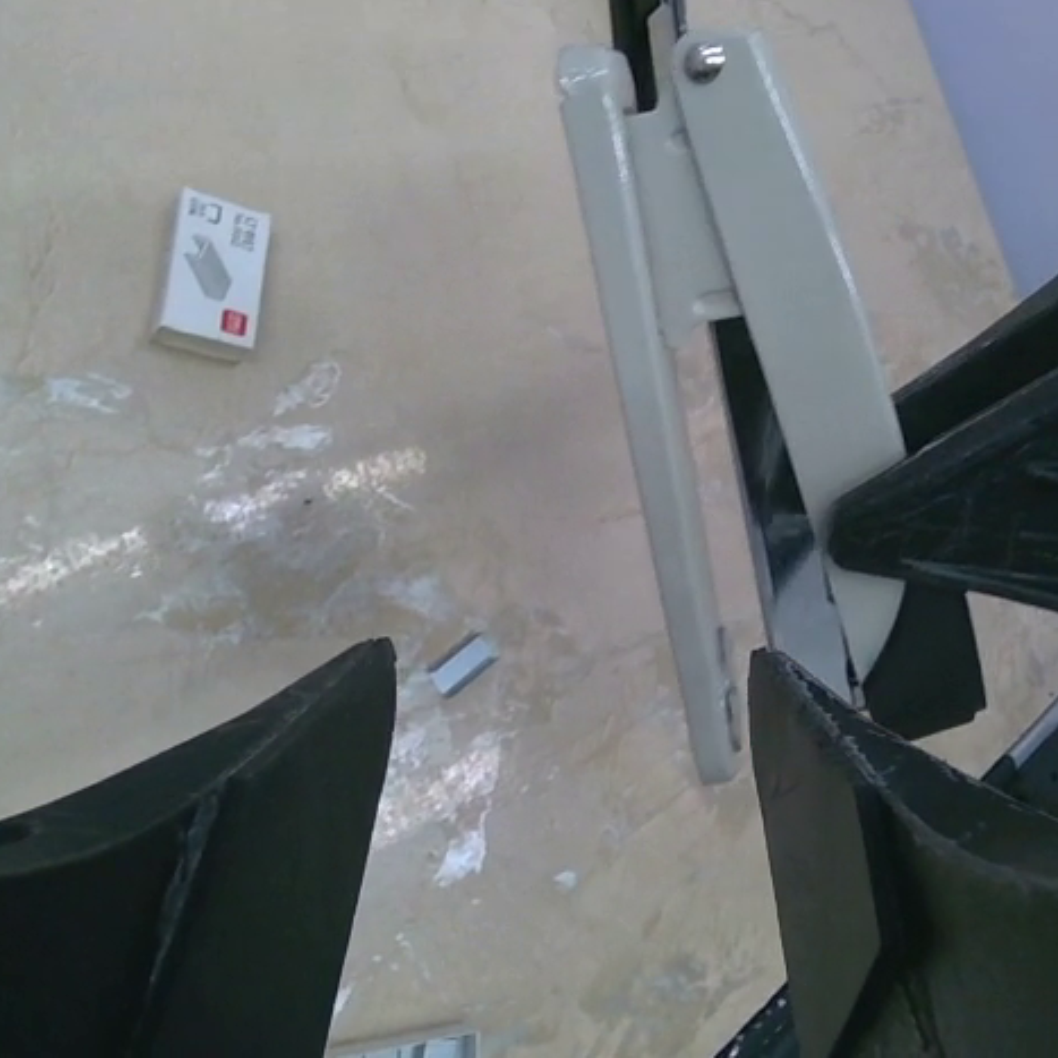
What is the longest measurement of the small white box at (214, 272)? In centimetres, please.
5.4 cm.

